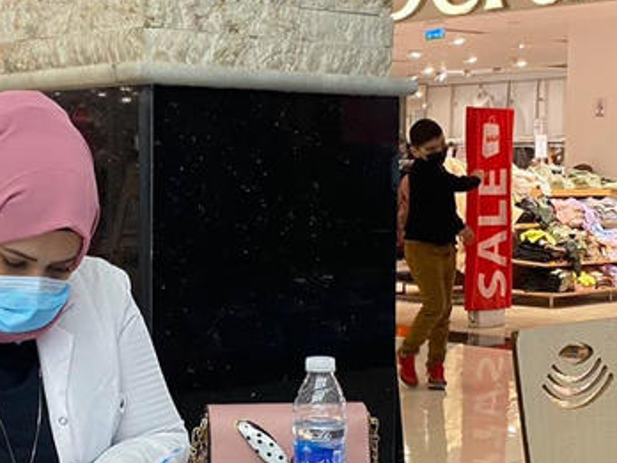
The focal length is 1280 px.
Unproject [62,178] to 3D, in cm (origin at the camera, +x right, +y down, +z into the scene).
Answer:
(-38, -8, 199)

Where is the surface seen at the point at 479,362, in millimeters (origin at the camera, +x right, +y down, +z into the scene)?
(1156, 899, 8861)

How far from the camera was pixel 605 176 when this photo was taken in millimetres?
14064

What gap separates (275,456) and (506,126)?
846 centimetres

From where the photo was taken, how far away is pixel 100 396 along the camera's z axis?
2120 millimetres

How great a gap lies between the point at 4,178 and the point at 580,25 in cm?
1251

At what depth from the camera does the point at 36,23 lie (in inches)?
115

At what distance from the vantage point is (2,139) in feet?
6.49

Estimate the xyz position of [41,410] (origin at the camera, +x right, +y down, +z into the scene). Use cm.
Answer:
(-44, 29, 206)

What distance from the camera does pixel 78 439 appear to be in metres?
2.06

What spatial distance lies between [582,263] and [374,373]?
9.63 meters

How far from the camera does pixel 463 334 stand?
1037cm

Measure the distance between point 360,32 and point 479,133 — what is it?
23.5 ft

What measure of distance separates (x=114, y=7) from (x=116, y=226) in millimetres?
466

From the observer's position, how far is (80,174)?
79.2 inches

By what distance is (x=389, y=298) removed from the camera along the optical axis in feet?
10.3

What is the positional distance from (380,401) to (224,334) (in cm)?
48

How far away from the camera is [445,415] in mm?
6910
